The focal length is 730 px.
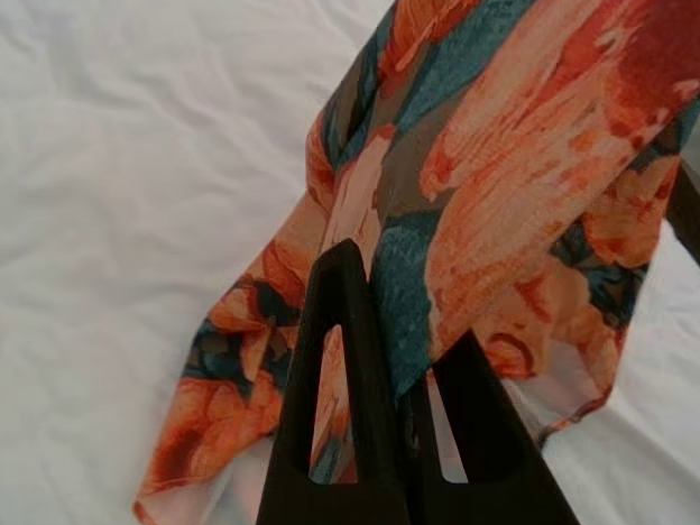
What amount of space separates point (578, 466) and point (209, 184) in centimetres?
35.9

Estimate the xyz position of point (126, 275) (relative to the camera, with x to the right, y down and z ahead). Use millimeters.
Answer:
(-165, 9, 523)

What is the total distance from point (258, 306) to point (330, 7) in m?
0.383

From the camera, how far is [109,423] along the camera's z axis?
462 mm

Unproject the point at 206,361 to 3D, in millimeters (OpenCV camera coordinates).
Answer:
(-89, 62, 443)

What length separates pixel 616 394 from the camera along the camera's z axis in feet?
1.946

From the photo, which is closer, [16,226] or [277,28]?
[16,226]

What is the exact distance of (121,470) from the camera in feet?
1.464

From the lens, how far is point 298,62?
2.177 feet

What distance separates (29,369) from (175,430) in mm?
121

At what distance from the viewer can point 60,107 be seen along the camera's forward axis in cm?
57.4

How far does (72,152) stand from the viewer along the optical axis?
557 mm

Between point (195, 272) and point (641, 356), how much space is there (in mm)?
378

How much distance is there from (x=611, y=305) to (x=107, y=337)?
0.343 meters

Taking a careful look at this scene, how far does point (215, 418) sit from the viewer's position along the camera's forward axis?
0.427 m

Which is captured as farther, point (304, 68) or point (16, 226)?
point (304, 68)

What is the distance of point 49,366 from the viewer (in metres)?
0.471

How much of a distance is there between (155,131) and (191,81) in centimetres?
6.4

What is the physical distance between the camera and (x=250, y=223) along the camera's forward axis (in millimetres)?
570

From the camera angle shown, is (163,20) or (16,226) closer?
(16,226)

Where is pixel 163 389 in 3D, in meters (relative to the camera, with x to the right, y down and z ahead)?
(-0.129, 0.087, 0.488)
